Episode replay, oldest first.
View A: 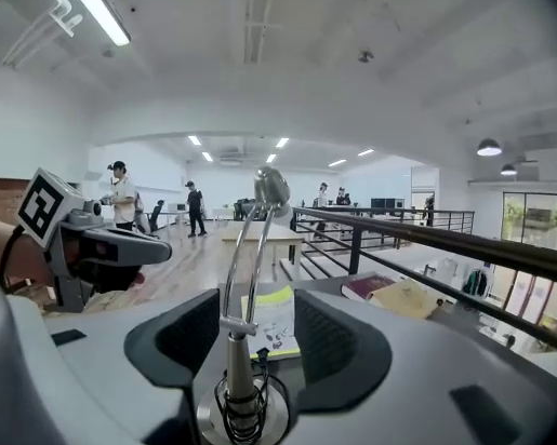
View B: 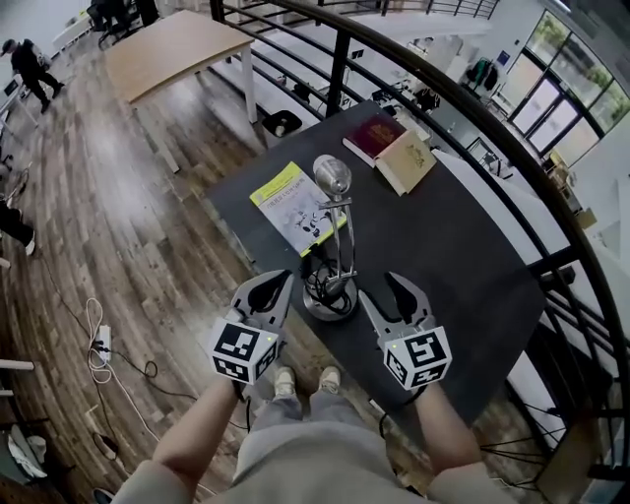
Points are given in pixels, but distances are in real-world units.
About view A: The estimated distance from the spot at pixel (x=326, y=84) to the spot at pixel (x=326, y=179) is three hundred fifty-six centimetres.
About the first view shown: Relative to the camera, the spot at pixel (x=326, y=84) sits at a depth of two hundred twenty-seven centimetres.
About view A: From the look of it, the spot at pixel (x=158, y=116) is one hundred eighty-five centimetres from the camera.
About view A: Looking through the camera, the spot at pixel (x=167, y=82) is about one hundred seventy-five centimetres away.
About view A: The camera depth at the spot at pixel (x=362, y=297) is fifty-four centimetres.
